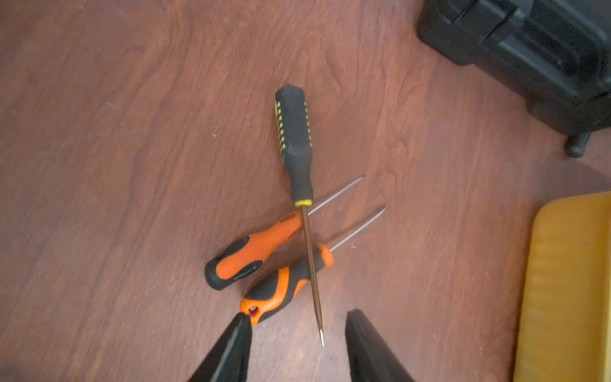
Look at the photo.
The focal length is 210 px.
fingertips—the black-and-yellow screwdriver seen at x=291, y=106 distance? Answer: 5.5 inches
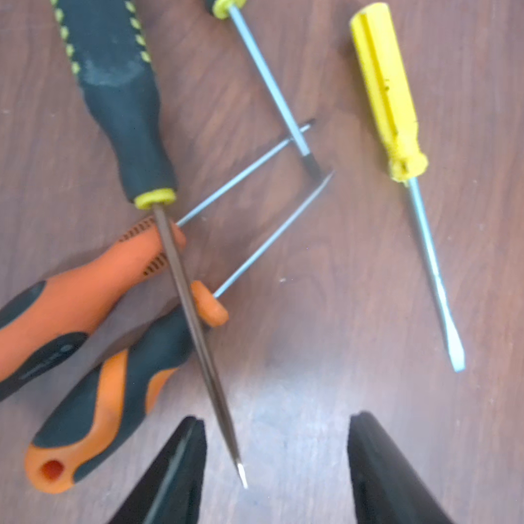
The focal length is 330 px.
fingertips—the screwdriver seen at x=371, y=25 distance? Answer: 5.5 inches
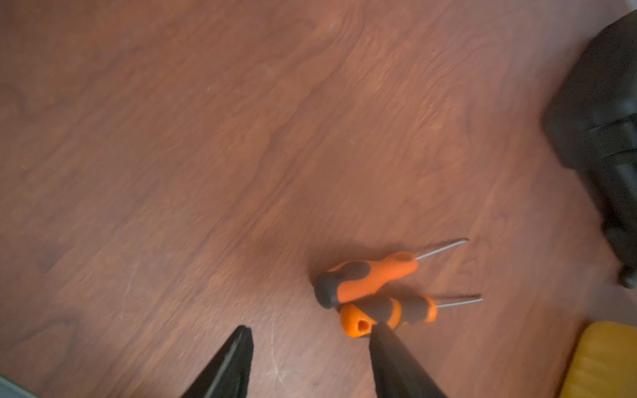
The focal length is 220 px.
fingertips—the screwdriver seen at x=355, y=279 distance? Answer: 2.3 inches
